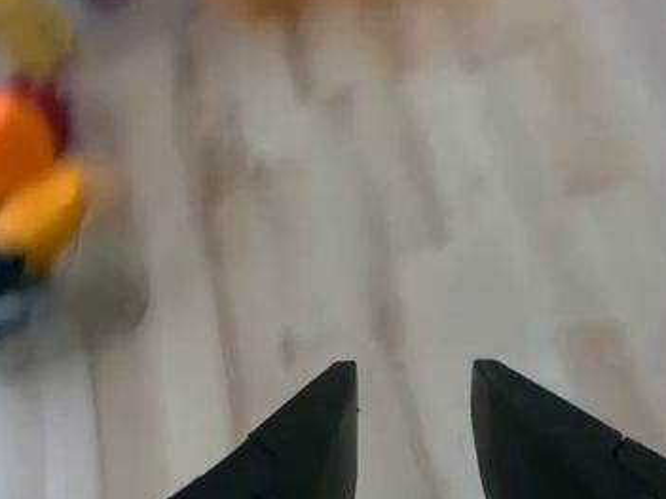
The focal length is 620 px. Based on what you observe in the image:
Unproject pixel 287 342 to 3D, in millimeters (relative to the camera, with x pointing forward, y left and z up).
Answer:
(423, 31, -64)

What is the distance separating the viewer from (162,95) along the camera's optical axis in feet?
1.766

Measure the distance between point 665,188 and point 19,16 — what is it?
501mm

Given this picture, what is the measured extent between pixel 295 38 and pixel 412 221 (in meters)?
0.206

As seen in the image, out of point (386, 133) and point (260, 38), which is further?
point (260, 38)

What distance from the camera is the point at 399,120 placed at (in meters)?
0.480

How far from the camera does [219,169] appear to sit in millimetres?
494

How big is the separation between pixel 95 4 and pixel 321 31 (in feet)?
0.750

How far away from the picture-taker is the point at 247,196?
18.85 inches

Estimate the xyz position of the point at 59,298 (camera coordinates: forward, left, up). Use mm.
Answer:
(411, 179, -33)

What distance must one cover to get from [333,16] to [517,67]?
0.166m

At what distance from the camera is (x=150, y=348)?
17.43 inches

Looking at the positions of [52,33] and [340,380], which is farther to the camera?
[52,33]

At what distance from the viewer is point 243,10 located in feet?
1.754

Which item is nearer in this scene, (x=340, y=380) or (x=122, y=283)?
(x=340, y=380)

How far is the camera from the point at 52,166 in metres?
0.465

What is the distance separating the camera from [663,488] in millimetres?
60

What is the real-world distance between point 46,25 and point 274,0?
0.612ft

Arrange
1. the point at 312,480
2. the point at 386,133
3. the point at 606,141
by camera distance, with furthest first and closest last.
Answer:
1. the point at 386,133
2. the point at 606,141
3. the point at 312,480

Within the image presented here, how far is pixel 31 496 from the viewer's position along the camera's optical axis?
415 millimetres

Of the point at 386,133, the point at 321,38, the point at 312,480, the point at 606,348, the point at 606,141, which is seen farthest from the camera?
the point at 321,38

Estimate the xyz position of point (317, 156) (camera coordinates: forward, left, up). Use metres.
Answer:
(0.481, 0.011, 0.072)
